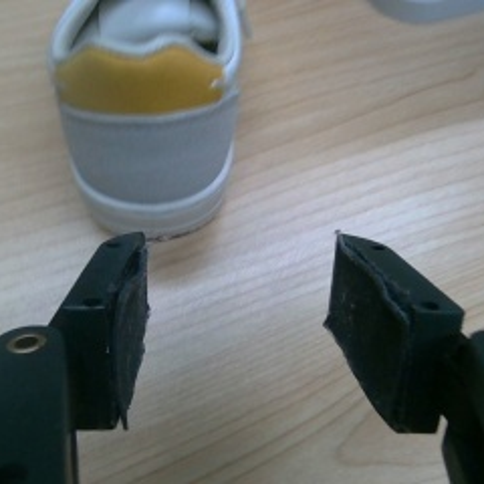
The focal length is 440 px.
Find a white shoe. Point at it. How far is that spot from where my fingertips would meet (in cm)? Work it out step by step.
Where the fingertips would meet: at (235, 271), depth ≈ 11.4 cm
White shoe: at (146, 55), depth ≈ 11.4 cm
Ahead = object depth - fingertip depth = 11.4 - 11.4 = 0.0 cm
Right of the fingertips ≈ -2.3 cm
Down from the fingertips ≈ -5.6 cm
Distance = sqrt(ahead^2 + right^2 + down^2) = sqrt(0.0^2 + (-2.3)^2 + (-5.6)^2) = 6.1 cm
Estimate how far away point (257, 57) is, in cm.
21.9
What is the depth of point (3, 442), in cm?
5.0
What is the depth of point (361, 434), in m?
0.135
